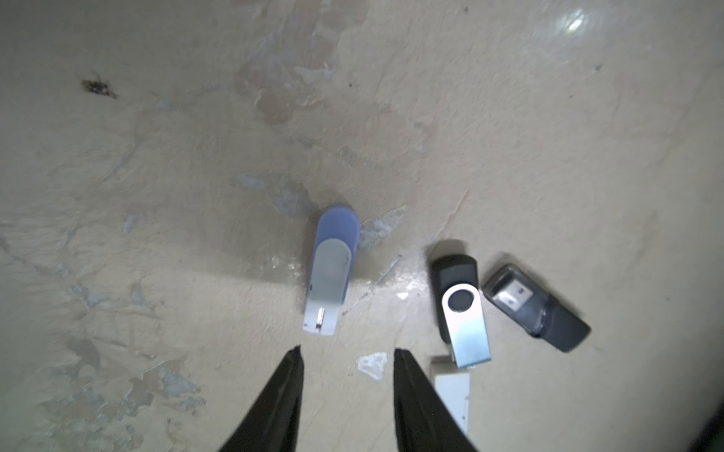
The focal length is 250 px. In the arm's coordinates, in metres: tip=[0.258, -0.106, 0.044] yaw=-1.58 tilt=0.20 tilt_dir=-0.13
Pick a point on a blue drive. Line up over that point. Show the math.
Blue drive: pixel (333, 271)
Spot straight below the gripper: (353, 309)
Gap right in the picture ~ -0.009 m
Gap up in the picture ~ 0.025 m
Picture right, in the arm's axes = (cos(yaw), sin(yaw)) = (cos(-1.58), sin(-1.58)) = (-0.009, -1.000)
Picture up, in the arm's axes = (-sin(yaw), cos(yaw)) = (1.000, -0.009)
Move = gap right * picture right + gap up * picture up = -0.009 * (-0.009, -1.000) + 0.025 * (1.000, -0.009) = (0.025, 0.009) m
New position = tip + move = (0.258, -0.106) + (0.025, 0.009) = (0.283, -0.097) m
Distance to move = sqrt(0.025**2 + 0.009**2) = 0.027 m
Already lined up (within 0.02 m)? 0.027 >= 0.02, so no
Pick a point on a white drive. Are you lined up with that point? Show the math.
White drive: pixel (451, 388)
Spot straight below the gripper: (353, 309)
Gap right in the picture ~ 0.050 m
Gap up in the picture ~ -0.041 m
Picture right, in the arm's axes = (cos(yaw), sin(yaw)) = (cos(-1.58), sin(-1.58)) = (-0.009, -1.000)
Picture up, in the arm's axes = (-sin(yaw), cos(yaw)) = (1.000, -0.009)
Move = gap right * picture right + gap up * picture up = 0.050 * (-0.009, -1.000) + (-0.041) * (1.000, -0.009) = (-0.041, -0.050) m
New position = tip + move = (0.258, -0.106) + (-0.041, -0.050) = (0.217, -0.156) m
Distance to move = sqrt((-0.041)**2 + (-0.050)**2) = 0.065 m
Lined up (within 0.02 m)? 0.065 >= 0.02, so no
